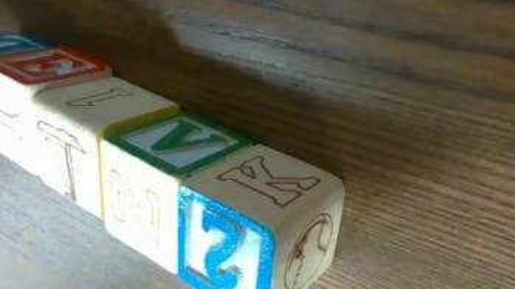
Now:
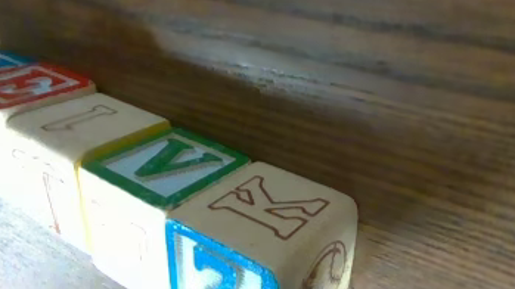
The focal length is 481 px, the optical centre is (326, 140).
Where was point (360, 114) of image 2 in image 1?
[385, 112]
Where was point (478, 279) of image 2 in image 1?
[484, 262]
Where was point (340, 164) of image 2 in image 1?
[362, 157]
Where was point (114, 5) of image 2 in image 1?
[156, 7]
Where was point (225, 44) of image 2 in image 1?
[261, 46]
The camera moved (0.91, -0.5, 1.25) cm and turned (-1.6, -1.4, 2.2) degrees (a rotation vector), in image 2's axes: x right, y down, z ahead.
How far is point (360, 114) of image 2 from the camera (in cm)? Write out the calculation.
Same point in image 1: (385, 112)
Lens distortion: small
Corrected for the turn = (385, 112) rotated by (1.6, 1.4, -2.2) degrees = (396, 96)
Shift in x = 396 - 360 = 36 px
Pixels from centre = 396 - 326 = 70 px
Depth = (focal length × move right - pixels from centre × move ahead) / shift = (481 × 0.91 - 70 × 1.25) / 36 = (437.71 - 87.5) / 36 = 350.21 / 36 = 9.7 cm
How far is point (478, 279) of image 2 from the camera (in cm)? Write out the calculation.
Same point in image 1: (484, 262)
Lens distortion: small
Corrected for the turn = (484, 262) rotated by (1.6, 1.4, -2.2) degrees = (500, 242)
Shift in y = 242 - 279 = -37 px
Pixels from centre = 242 - 140 = 102 px
Depth = (focal length × move down - pixels from centre × move ahead) / shift = (481 × (-0.5) - 102 × 1.25) / (-37) = (-240.5 - 127.5) / (-37) = -368 / (-37) = 9.9 cm
